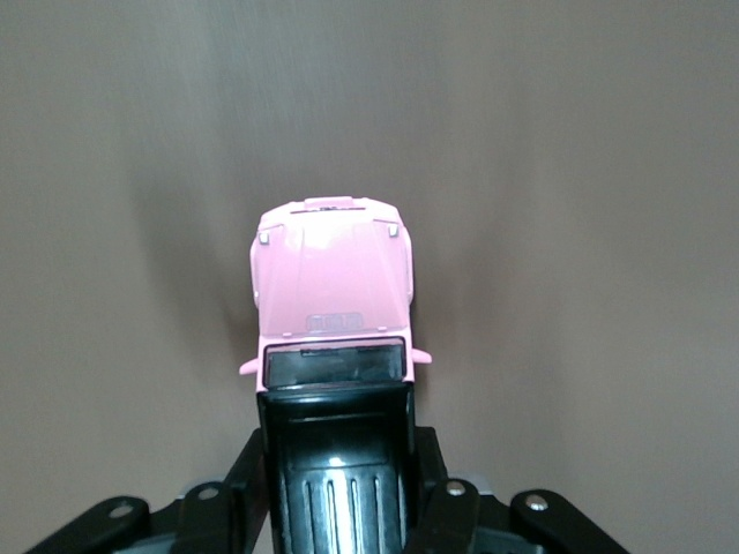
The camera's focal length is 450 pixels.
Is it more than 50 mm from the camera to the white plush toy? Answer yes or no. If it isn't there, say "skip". skip
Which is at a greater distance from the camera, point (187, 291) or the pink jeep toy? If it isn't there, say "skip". Point (187, 291).
